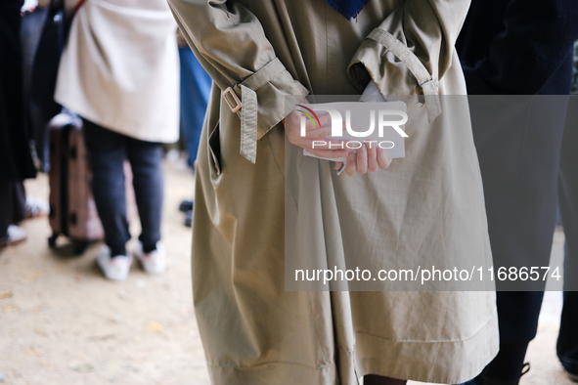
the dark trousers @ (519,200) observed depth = 2.02 m
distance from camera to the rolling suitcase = 3.01 m
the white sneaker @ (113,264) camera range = 2.97 m
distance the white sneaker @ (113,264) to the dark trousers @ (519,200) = 1.75 m
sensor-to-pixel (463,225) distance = 1.82 m
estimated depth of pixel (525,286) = 2.03 m
